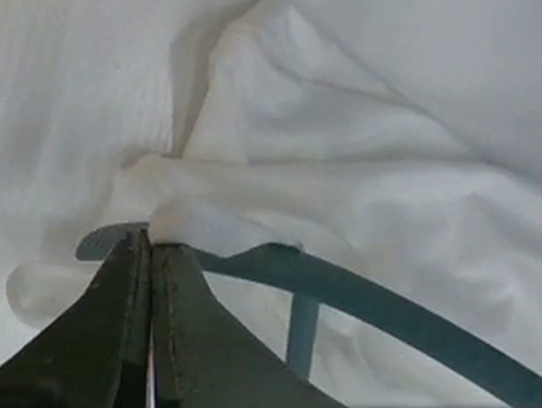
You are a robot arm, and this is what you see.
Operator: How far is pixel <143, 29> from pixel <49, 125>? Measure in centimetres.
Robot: 4.4 cm
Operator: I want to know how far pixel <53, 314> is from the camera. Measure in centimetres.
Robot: 25.9 cm
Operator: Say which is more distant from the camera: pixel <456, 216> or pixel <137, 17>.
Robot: pixel <456, 216>
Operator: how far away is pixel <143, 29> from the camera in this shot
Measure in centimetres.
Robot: 25.0 cm
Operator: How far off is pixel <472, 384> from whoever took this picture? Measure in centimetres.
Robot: 30.0 cm
